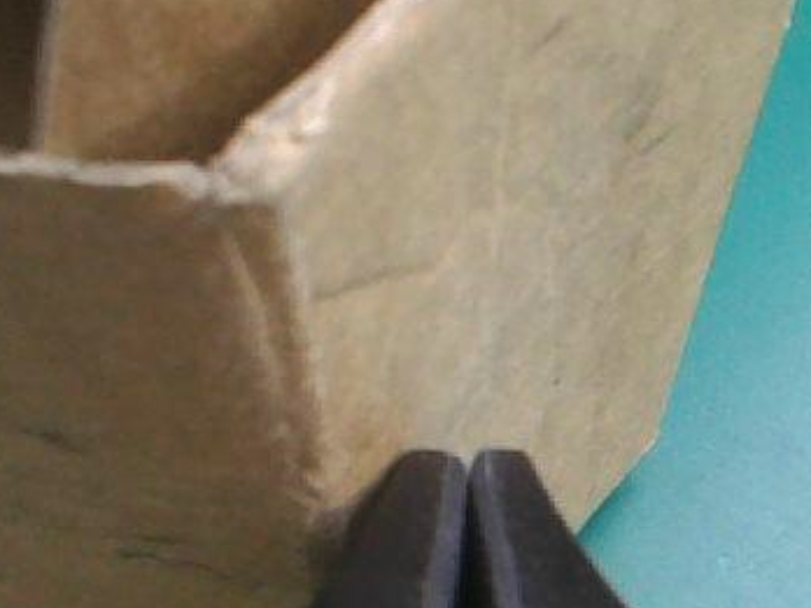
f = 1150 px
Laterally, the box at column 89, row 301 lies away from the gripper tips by 3 centimeters left.
